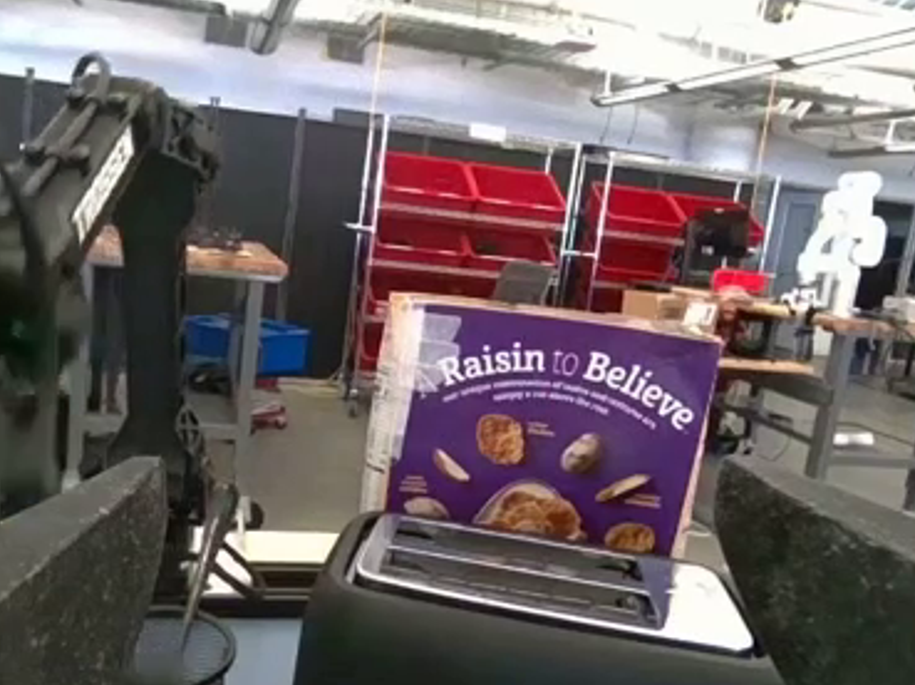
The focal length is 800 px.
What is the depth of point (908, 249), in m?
5.15
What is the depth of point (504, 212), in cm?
433.1
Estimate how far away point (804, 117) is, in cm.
507.5
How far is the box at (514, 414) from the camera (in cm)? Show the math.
Actual span ≈ 20.5 cm
Endpoints: (378, 392), (701, 446)
Apparent span = √((701 − 378)² + (446 − 392)²) = 327 px
Distance from the camera = focal length × actual span / apparent span = 800 × 20.5 / 327 = 50.2 cm
